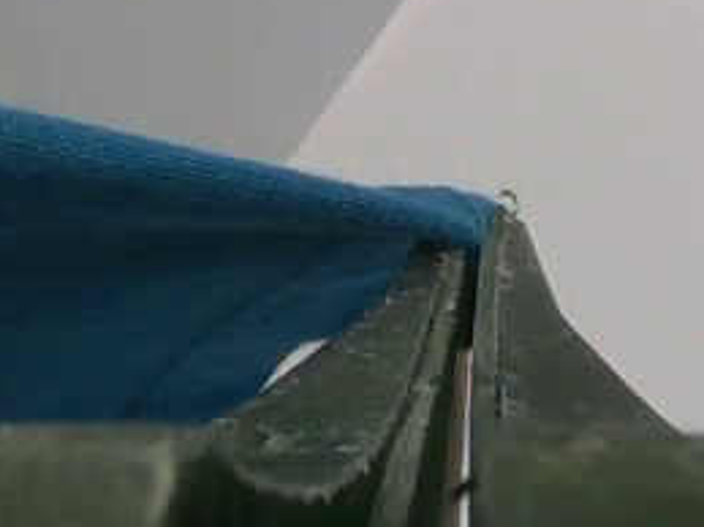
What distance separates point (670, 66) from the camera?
0.504 m
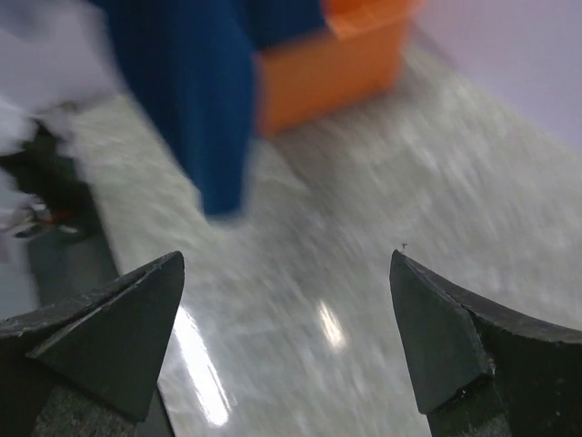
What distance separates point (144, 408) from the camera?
0.112 m
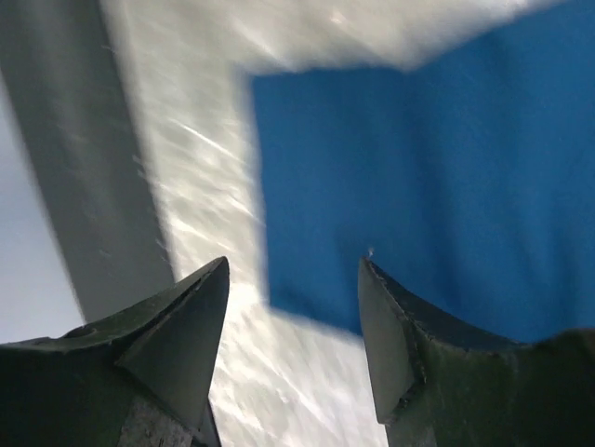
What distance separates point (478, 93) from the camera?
0.174 m
